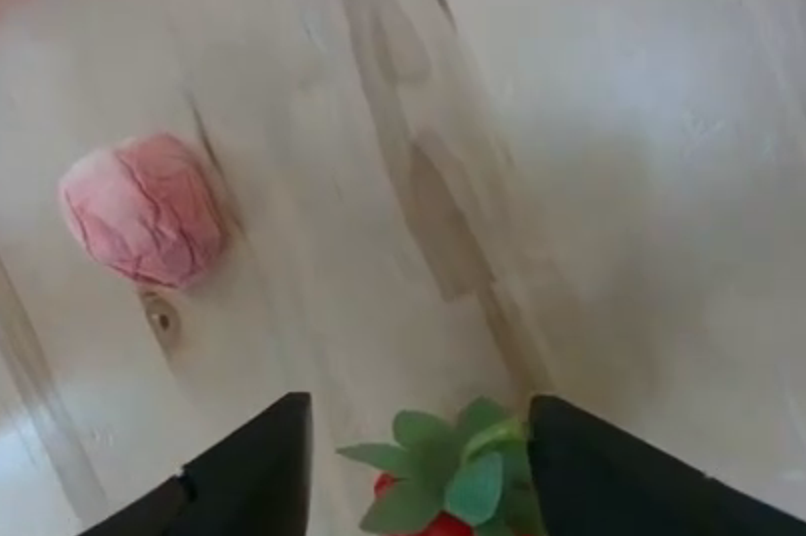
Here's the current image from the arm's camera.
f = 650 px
Prompt: How far do I shift left or right to line up with the strawberry at (453, 515)? Roughly is fine.
Response: Right by 5 mm

Prompt: How far does the camera sit from the strawberry at (453, 515)? Roughly is fine.
Response: 107 mm

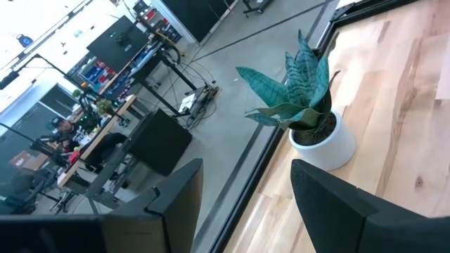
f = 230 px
Prompt: How far do I shift left or right to line up with the white pot at (327, 154)? Roughly is fine.
Response: Right by 162 mm

Prompt: How far does the camera sit from the white pot at (327, 154)? Roughly is fine.
Response: 393 mm

